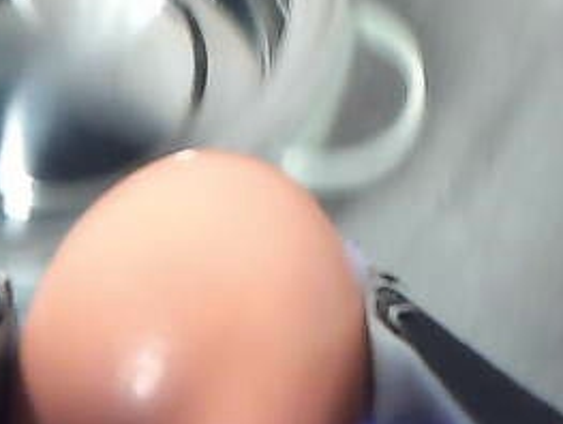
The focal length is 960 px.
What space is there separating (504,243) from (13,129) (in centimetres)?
23.4

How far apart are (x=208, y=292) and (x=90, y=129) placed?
1.125 feet

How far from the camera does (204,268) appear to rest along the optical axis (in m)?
0.115

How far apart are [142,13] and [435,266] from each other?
182mm

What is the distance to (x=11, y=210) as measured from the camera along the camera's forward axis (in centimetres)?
42.1

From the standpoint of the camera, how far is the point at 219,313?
0.113 m

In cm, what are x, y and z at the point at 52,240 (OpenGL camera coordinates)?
(-7.6, -1.0, -31.9)

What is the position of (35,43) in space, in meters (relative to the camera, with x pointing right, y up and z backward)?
(-0.120, 0.082, -0.457)

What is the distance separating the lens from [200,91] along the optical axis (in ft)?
1.463

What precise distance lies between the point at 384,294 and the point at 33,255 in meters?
0.197

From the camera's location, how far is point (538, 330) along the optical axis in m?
0.451

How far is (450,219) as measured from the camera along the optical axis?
0.464 m

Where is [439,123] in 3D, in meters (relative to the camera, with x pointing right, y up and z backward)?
(0.077, 0.044, -0.478)

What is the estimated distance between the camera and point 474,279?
1.496 feet

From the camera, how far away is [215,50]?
1.455 ft

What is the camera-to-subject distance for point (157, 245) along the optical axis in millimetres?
117
